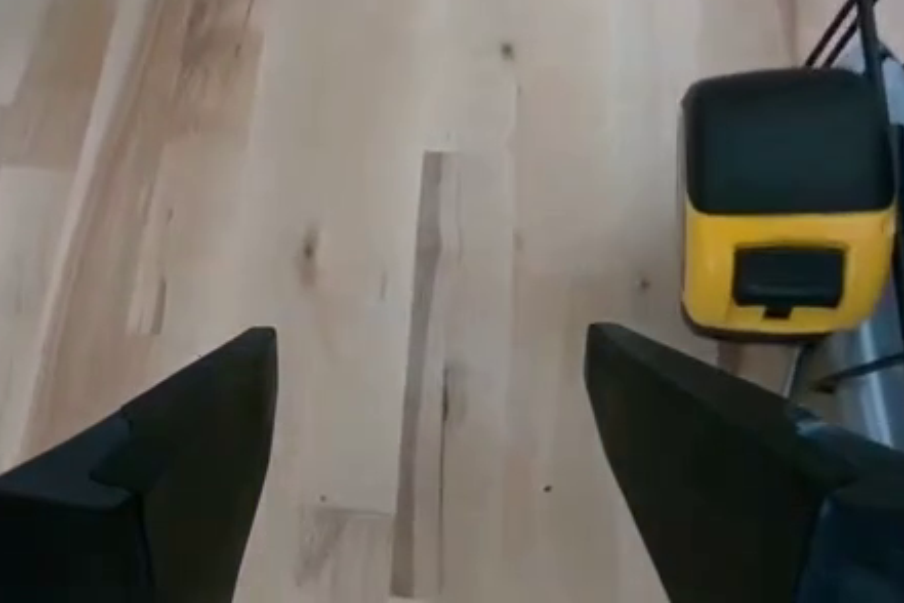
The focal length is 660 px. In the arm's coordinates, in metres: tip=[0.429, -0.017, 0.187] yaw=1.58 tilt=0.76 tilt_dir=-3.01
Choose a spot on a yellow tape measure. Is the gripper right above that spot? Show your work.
Yellow tape measure: pixel (786, 202)
Going straight down, the gripper lands at: (441, 447)
Error right in the picture ≈ 0.090 m
Error up in the picture ≈ 0.049 m
Picture right, in the arm's axes = (cos(yaw), sin(yaw)) = (cos(1.58), sin(1.58)) = (-0.009, 1.000)
Picture up, in the arm's axes = (-sin(yaw), cos(yaw)) = (-1.000, -0.009)
Move = error right × picture right + error up × picture up = 0.090 × (-0.009, 1.000) + 0.049 × (-1.000, -0.009) = (-0.050, 0.090) m
Target = tip + move = (0.429, -0.017) + (-0.050, 0.090) = (0.379, 0.073) m
Length of the move = √((-0.050)² + 0.090²) = 0.103 m
Lined up (within 0.02 m)? 0.103 ≥ 0.02, so no
